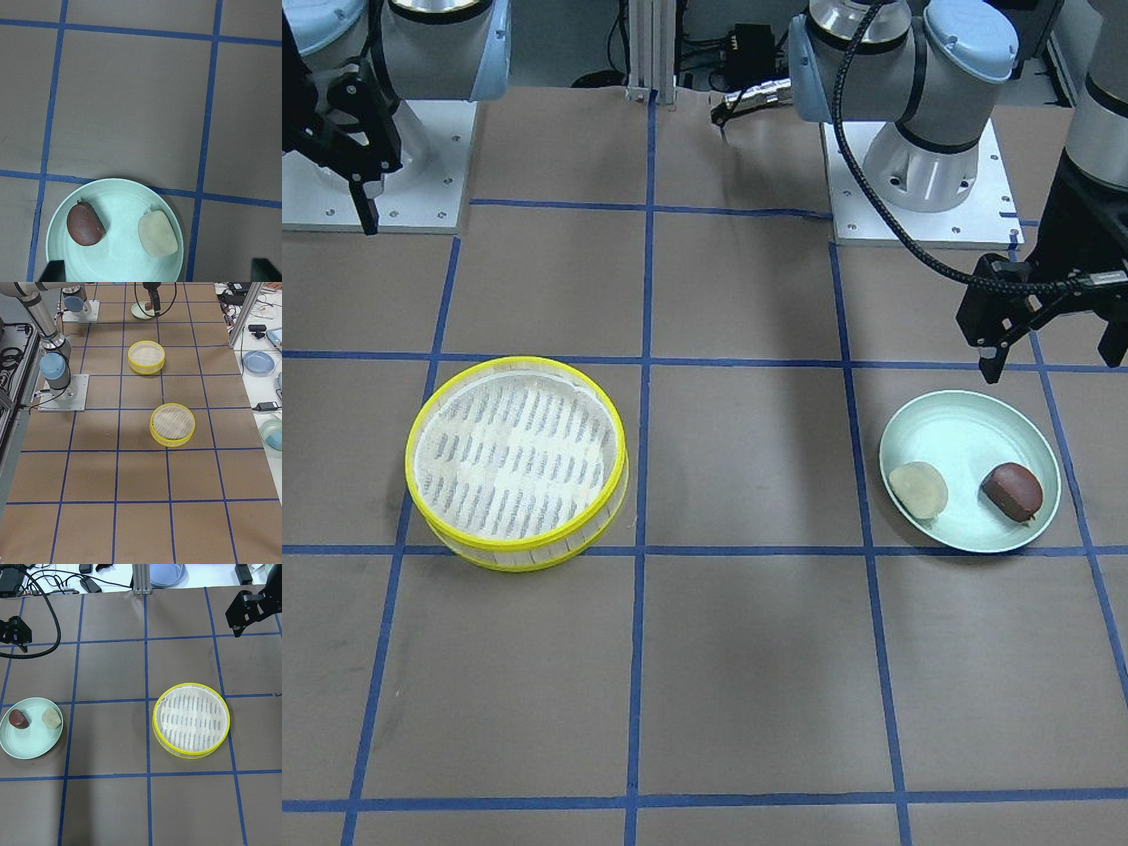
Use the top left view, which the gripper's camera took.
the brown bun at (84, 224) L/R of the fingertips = left
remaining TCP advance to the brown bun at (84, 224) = 0.265 m
